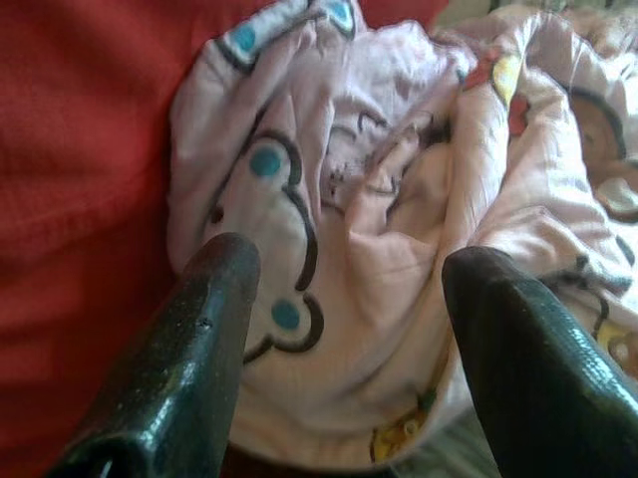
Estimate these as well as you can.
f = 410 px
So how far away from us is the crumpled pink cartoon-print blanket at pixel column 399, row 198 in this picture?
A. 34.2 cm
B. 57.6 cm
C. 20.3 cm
A
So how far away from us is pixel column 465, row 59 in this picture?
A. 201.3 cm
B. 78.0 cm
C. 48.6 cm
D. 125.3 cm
C
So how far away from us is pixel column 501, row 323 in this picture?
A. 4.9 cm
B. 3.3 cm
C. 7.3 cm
C
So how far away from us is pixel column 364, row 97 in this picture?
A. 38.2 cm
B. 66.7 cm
A
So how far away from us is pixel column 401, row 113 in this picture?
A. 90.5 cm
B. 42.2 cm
B
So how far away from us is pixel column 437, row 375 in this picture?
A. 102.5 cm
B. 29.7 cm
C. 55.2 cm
B
